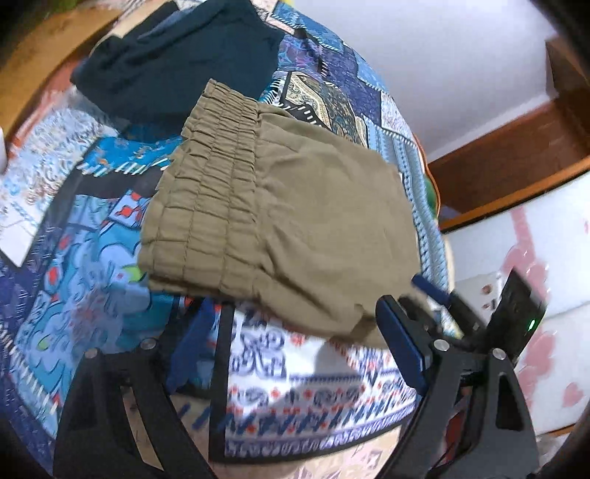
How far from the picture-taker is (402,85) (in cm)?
128.9

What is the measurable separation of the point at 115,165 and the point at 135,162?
0.098ft

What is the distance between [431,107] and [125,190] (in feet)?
6.970

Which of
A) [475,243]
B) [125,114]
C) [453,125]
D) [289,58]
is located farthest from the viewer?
[453,125]

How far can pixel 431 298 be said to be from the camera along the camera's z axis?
228 millimetres

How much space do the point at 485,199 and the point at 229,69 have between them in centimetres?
216.3

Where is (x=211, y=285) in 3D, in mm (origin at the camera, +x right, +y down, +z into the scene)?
(-38, 22, 96)

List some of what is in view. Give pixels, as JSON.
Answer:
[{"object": "patterned bedspread", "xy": [92, 258]}, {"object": "khaki pants", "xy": [288, 206]}, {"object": "dark teal garment", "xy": [177, 55]}]

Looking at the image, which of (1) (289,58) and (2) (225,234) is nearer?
(2) (225,234)

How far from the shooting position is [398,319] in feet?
0.275

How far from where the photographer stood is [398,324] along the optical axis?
0.267 feet

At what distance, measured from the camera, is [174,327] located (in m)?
0.073

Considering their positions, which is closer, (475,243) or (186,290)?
(186,290)

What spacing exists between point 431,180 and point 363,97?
289 millimetres

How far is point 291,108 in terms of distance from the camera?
264 mm

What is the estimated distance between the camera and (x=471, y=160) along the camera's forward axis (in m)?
1.610

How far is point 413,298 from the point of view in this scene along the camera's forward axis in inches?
7.08

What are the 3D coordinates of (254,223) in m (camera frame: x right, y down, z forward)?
(-0.023, -0.008, 0.122)
